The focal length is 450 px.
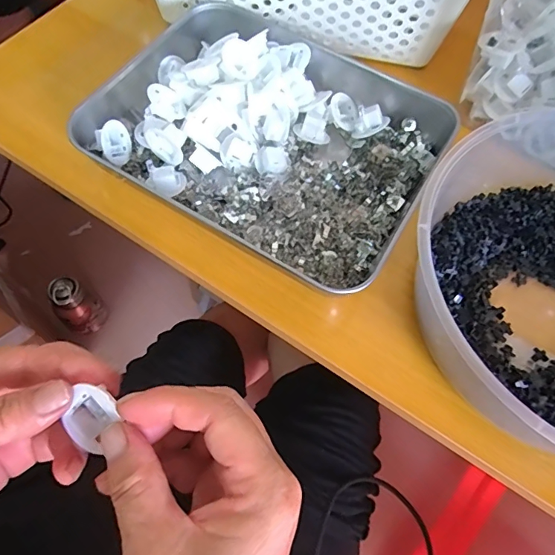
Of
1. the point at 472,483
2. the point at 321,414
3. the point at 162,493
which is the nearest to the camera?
the point at 162,493

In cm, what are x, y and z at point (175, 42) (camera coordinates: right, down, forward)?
(-8.8, -20.3, 38.7)

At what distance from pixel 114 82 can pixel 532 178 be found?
0.340 meters

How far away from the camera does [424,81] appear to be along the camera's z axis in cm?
44.8

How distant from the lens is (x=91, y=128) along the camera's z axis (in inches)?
13.75

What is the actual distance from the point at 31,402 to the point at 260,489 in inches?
4.05

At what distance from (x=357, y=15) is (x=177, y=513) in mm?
393

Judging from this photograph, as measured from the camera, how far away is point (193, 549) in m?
0.162

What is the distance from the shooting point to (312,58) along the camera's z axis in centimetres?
39.6

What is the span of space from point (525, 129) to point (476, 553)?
0.640m

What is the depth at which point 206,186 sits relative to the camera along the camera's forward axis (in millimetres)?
361

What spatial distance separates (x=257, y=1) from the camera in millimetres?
386

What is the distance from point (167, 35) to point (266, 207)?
6.89 inches

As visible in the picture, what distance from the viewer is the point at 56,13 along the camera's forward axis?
45.4cm

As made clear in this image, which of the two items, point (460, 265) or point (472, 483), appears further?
point (472, 483)

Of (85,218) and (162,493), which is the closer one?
(162,493)

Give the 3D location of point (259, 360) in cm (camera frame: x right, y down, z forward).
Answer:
(-2.4, 11.0, 59.3)

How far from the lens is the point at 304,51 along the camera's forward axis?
0.382 meters

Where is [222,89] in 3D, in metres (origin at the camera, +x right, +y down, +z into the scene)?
(-0.045, -0.154, 0.368)

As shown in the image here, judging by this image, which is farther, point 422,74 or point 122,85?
point 422,74

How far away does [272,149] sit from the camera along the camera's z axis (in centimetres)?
36.1

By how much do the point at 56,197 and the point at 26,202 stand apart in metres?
0.059

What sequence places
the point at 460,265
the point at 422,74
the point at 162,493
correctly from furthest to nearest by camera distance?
the point at 422,74
the point at 460,265
the point at 162,493
